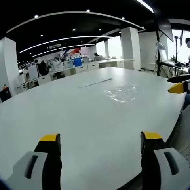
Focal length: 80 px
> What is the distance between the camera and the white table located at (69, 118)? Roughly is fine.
around 0.3 metres
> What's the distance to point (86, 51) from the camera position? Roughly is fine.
around 5.0 metres
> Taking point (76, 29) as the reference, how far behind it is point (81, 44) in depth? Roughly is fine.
around 2.5 metres
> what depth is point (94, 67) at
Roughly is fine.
around 2.6 metres
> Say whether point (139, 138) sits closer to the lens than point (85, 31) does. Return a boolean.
true
